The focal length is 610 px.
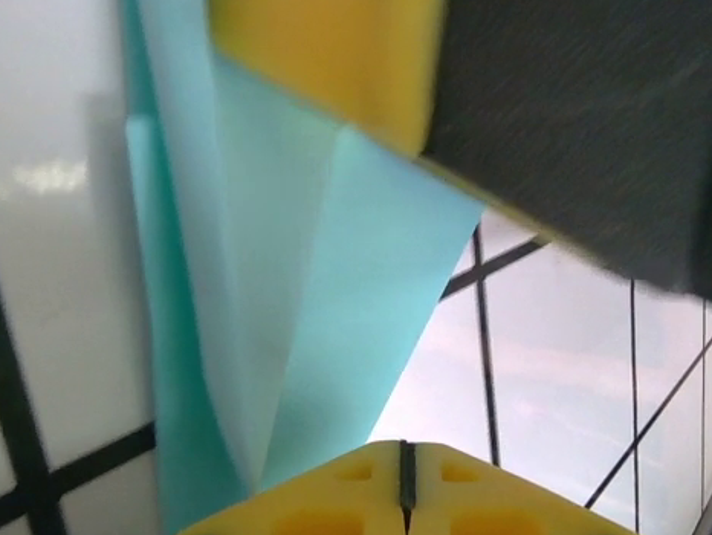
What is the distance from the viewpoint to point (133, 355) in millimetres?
86

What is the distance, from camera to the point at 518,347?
16.2cm

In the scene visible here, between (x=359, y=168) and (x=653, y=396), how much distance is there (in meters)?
0.20

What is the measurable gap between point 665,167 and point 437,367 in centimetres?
8.3

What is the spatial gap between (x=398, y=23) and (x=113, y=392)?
60 mm

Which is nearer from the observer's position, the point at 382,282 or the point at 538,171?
the point at 538,171

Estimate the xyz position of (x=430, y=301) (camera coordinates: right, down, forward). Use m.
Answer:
(0.016, 0.007, 0.130)

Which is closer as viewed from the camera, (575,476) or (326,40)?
(326,40)

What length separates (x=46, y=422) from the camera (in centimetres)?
7.8

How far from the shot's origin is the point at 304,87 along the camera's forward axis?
0.228 feet

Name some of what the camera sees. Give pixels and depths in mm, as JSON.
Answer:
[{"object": "folded turquoise paper", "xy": [313, 297], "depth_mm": 107}]

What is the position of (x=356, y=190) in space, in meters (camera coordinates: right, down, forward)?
(0.000, -0.014, 0.112)

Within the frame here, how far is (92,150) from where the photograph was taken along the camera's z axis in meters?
0.08

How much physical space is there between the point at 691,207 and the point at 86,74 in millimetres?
74

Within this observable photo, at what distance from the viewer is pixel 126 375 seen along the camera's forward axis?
0.09 m

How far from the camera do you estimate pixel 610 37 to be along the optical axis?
0.192ft

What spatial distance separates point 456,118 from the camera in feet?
0.20

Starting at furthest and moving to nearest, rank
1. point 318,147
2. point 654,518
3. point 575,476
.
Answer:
point 654,518, point 575,476, point 318,147
